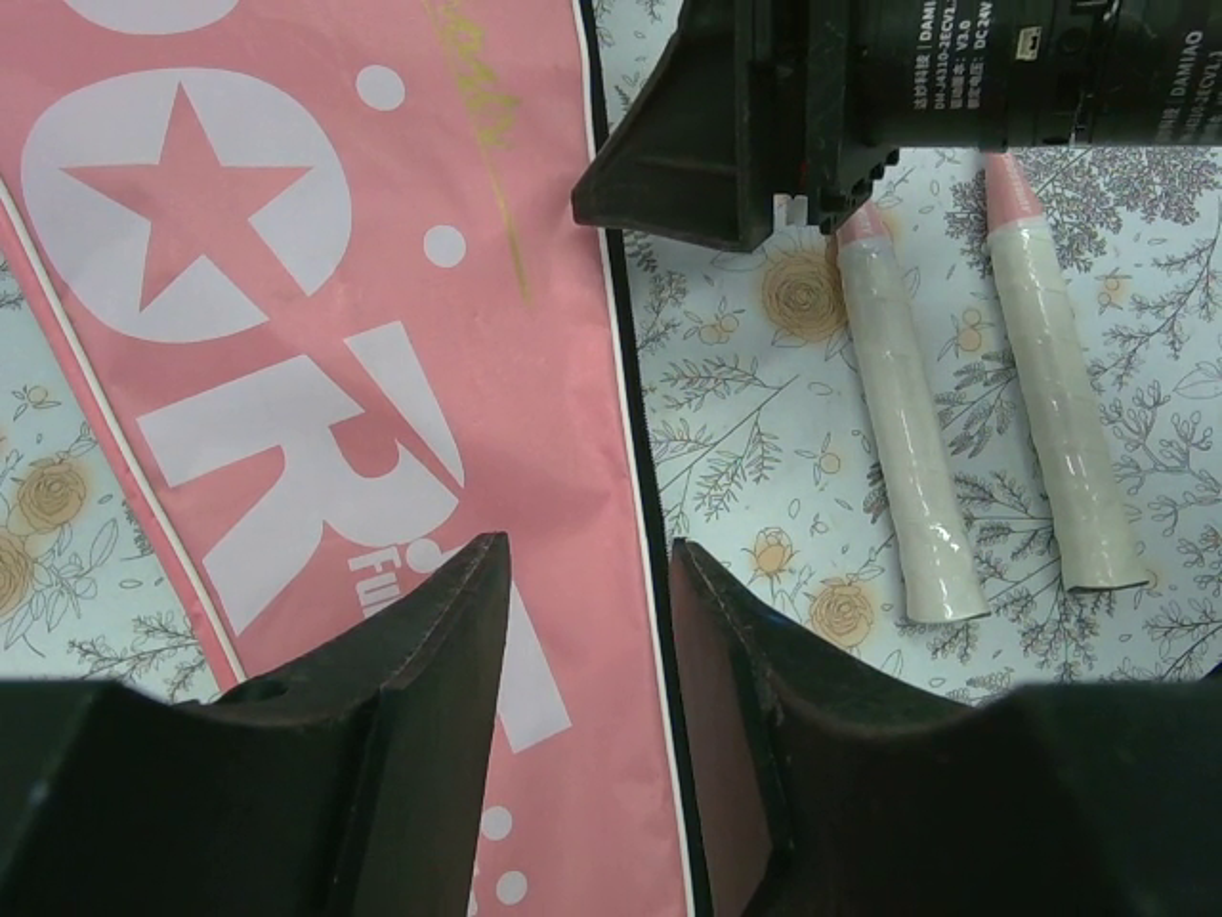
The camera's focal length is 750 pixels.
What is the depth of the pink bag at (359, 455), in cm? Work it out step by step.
Physical span ≈ 18.7 cm
Edges: (125, 483), (629, 425)
Span in pixels = √((629 − 125)² + (483 − 425)²) = 507 px
Depth = focal length × physical span ÷ span in pixels = 750 × 18.7 ÷ 507 = 27.7 cm
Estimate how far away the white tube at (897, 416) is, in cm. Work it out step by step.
Physical span ≈ 2.5 cm
Edges: (872, 423), (933, 408)
Span in pixels = √((933 − 872)² + (423 − 408)²) = 63 px
Depth = focal length × physical span ÷ span in pixels = 750 × 2.5 ÷ 63 = 29.8 cm
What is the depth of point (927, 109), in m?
0.20
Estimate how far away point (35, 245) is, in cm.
24.9
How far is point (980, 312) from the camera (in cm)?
34.1
